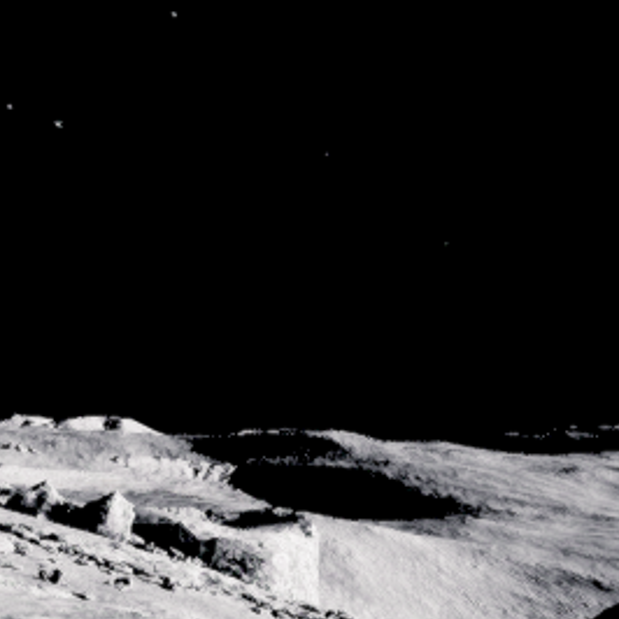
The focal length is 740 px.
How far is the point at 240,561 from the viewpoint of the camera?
4637 centimetres

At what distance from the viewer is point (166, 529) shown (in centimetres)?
4700

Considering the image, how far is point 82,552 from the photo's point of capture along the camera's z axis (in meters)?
25.9

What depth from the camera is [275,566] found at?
47554 millimetres

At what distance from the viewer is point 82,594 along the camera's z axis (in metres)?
17.5
